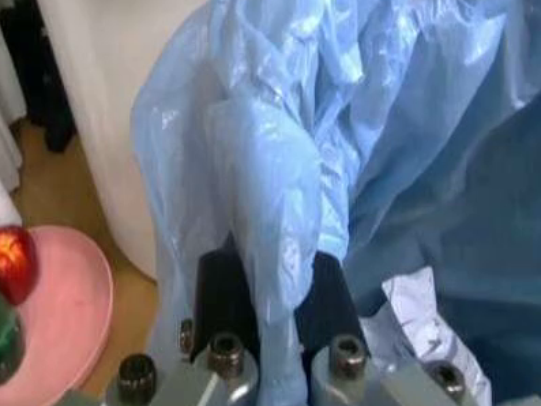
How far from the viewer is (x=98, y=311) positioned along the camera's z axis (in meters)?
0.53

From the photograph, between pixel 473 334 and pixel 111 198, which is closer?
pixel 473 334

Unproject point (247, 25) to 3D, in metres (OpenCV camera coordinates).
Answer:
(-0.006, -0.034, 0.115)

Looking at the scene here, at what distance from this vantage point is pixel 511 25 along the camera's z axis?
0.19 metres

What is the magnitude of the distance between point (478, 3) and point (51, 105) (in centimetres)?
69.8

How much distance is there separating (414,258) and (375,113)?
117 millimetres

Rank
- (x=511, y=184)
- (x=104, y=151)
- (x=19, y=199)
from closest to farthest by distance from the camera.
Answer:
(x=511, y=184) → (x=104, y=151) → (x=19, y=199)

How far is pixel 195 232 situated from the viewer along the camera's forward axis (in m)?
0.13

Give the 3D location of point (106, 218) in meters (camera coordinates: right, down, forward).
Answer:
(-0.222, 0.016, 0.581)

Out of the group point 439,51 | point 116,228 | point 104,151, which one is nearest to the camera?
point 439,51

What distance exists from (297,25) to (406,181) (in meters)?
0.12

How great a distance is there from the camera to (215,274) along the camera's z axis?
0.12m

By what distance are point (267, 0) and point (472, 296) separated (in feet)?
0.67

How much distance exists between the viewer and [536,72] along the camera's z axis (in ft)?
0.65

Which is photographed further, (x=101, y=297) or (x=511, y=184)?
(x=101, y=297)

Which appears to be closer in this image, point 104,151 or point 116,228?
point 104,151

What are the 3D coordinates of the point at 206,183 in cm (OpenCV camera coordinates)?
(-1.9, -0.4, 12.8)

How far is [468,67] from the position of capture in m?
0.19

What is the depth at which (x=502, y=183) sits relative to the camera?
0.767ft

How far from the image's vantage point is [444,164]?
236mm

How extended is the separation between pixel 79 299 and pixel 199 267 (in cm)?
48.6

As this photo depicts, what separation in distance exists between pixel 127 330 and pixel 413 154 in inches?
16.76

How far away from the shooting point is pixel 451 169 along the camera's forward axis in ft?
0.78
